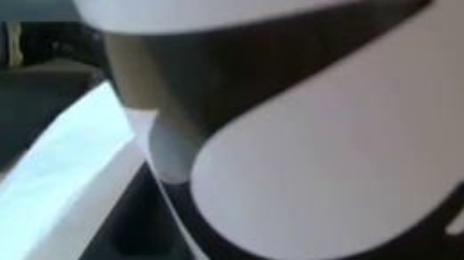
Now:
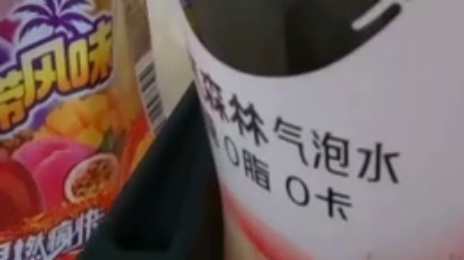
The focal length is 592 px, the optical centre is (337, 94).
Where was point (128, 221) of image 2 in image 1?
on the gripper
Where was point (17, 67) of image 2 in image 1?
out of view
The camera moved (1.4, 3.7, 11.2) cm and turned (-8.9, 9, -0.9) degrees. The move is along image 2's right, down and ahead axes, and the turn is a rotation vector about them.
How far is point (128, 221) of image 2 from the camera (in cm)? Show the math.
Match in image 1: it moves with the camera, so can't triangulate
Depth by eye ≈ 8.5 cm
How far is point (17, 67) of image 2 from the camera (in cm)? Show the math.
Match in image 1: out of view, so can't triangulate
Depth by eye ≈ 12.3 cm
